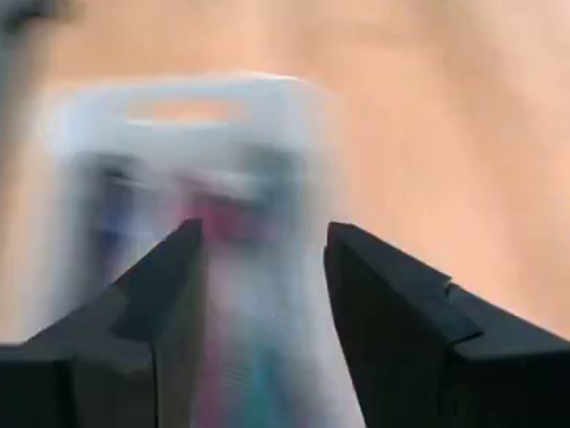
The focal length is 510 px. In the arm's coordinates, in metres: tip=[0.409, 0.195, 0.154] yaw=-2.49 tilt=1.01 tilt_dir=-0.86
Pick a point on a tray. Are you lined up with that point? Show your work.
Tray: at (181, 123)
Spot straight below the gripper: (279, 397)
Gap right in the image ≈ -0.048 m
Gap up in the image ≈ 0.140 m
Image right, in the arm's axes = (cos(yaw), sin(yaw)) = (cos(-2.49), sin(-2.49)) = (-0.795, -0.606)
Image up, in the arm's axes = (-sin(yaw), cos(yaw)) = (0.606, -0.795)
Move = gap right × image right + gap up × image up = -0.048 × (-0.795, -0.606) + 0.140 × (0.606, -0.795) = (0.123, -0.082) m
Target = tip + move = (0.409, 0.195) + (0.123, -0.082) = (0.532, 0.113) m
Length of the move = √(0.123² + (-0.082)²) = 0.148 m
Lined up (within 0.02 m)? 0.148 ≥ 0.02, so no
